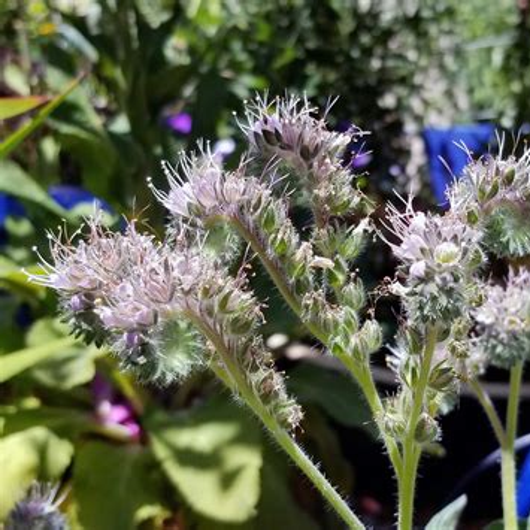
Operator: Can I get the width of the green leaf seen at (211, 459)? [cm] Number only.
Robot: 5.2
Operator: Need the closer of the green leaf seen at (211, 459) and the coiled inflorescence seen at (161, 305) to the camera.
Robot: coiled inflorescence
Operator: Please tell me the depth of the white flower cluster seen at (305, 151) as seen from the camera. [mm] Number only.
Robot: 380
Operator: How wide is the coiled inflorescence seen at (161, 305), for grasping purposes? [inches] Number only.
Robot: 1.4
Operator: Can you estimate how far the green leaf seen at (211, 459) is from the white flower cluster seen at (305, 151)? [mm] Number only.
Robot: 218
